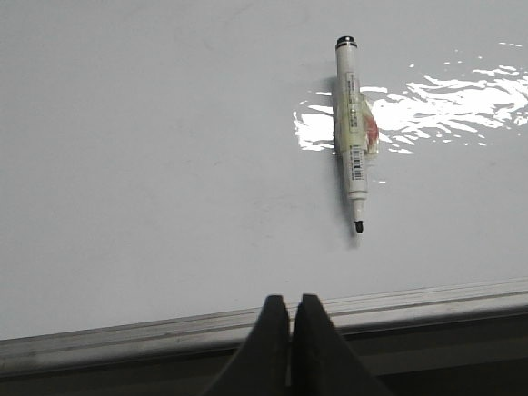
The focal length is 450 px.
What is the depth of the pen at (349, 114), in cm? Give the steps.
Actual size ≈ 13.0 cm
Opposite edges: (348, 36), (352, 218)
Size in pixels = √((352 - 348)² + (218 - 36)²) = 182 px
Depth = focal length × actual size / size in pixels = 450 × 13.0 / 182 = 32.1 cm
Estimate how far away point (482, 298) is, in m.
0.28
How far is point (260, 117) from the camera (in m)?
0.33
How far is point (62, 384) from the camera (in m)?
0.28
